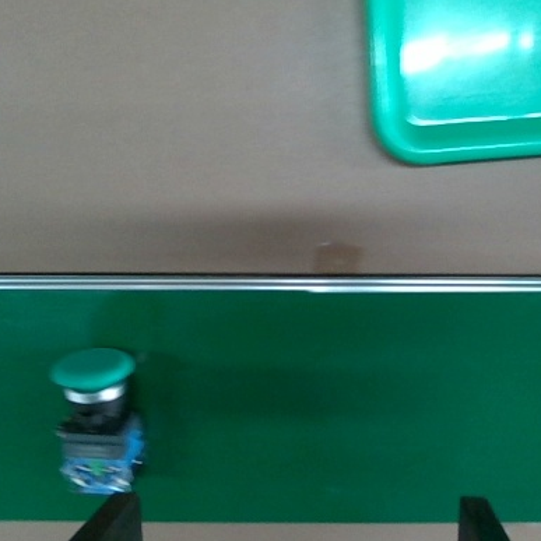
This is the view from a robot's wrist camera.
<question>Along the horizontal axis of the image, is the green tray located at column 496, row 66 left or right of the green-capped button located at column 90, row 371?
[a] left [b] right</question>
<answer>b</answer>
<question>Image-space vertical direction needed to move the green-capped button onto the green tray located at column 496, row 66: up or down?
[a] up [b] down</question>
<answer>a</answer>
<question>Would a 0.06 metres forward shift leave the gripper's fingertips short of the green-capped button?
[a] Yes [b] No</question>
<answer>a</answer>
